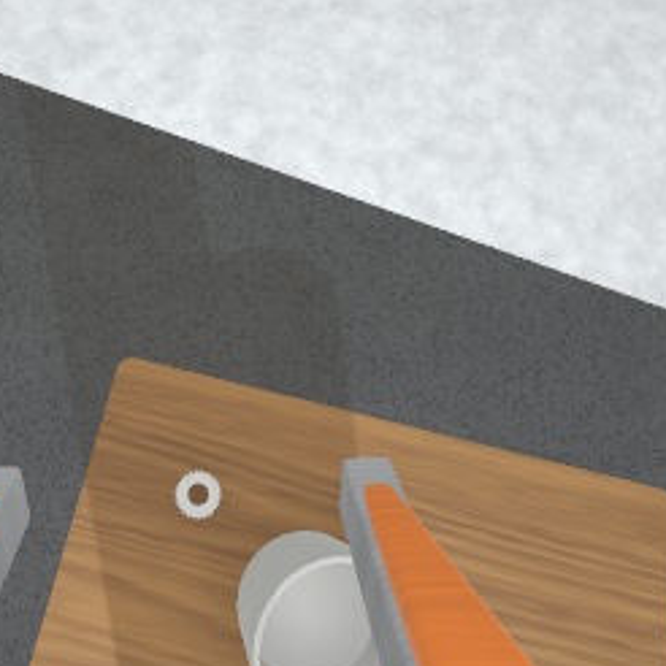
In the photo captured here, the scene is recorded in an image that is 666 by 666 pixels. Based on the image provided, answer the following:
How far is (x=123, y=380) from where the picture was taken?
38.3 centimetres

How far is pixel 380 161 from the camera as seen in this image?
1.36 meters

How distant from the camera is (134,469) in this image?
373mm

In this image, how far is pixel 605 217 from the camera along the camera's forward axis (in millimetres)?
1448

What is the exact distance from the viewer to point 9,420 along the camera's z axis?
360 millimetres

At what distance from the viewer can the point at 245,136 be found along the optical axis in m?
1.30

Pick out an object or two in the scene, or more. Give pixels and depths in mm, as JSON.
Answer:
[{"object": "mug", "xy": [318, 656], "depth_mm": 372}, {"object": "gear", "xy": [198, 507], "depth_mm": 366}]
